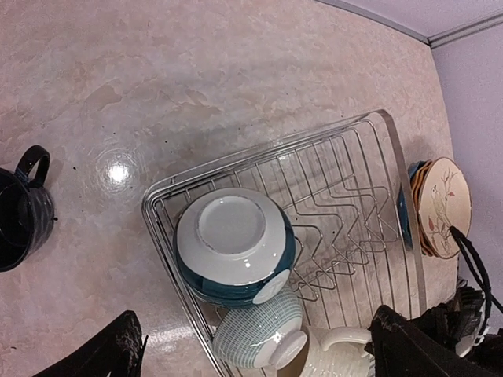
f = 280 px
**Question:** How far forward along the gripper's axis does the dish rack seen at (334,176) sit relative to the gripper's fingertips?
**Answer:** About 313 millimeters.

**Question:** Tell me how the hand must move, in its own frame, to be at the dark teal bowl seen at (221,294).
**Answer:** 25 millimeters to the left, 79 millimeters down, 87 millimeters forward.

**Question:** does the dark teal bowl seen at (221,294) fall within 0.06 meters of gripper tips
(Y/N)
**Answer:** N.

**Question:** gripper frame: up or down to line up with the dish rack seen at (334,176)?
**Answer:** Down.

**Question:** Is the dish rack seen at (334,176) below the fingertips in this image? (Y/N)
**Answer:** N.

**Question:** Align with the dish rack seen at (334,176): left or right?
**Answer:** Right.

